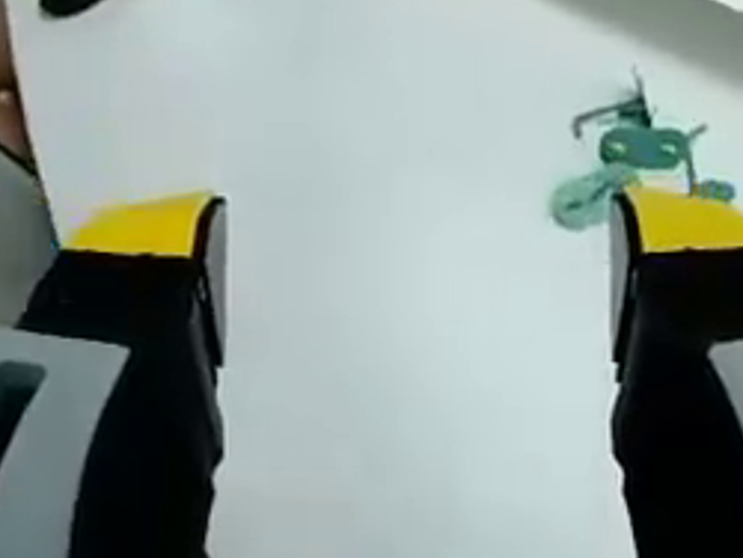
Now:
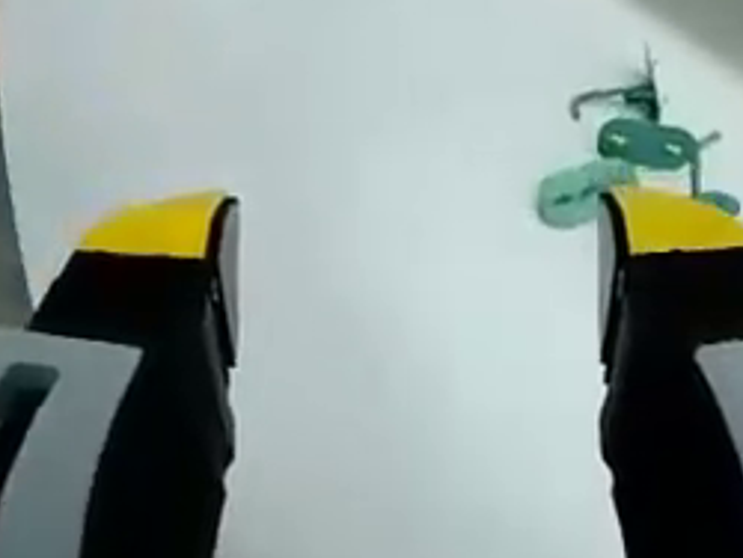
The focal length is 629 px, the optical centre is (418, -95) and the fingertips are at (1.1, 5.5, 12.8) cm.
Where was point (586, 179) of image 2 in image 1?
[592, 185]
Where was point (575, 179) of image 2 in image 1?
[582, 186]
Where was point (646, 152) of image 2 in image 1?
[644, 155]
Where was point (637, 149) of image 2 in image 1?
[636, 153]
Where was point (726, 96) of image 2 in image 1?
[710, 100]
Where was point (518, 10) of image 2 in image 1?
[513, 52]
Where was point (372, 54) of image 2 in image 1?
[384, 105]
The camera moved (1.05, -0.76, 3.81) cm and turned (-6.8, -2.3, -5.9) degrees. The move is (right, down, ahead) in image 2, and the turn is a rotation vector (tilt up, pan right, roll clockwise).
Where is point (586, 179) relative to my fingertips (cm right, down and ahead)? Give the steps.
In image 1: (592, 185)
Lens distortion: too large to triangulate
Depth ≈ 24.6 cm
Right of the camera ≈ 7.2 cm
Down from the camera ≈ 11.8 cm
Offset = (right, down, depth) - fingertips = (7.2, 11.8, 24.6) - (1.1, 5.5, 12.8) = (6.1, 6.3, 11.8) cm
Between the fingers? no
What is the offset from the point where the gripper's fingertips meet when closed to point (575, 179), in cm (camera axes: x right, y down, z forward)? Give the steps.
In image 1: (582, 186)
Lens distortion: too large to triangulate
Depth ≈ 24.6 cm
Right of the camera ≈ 6.7 cm
Down from the camera ≈ 11.8 cm
Offset = (right, down, depth) - fingertips = (6.7, 11.8, 24.6) - (1.1, 5.5, 12.8) = (5.6, 6.3, 11.8) cm
Between the fingers? no
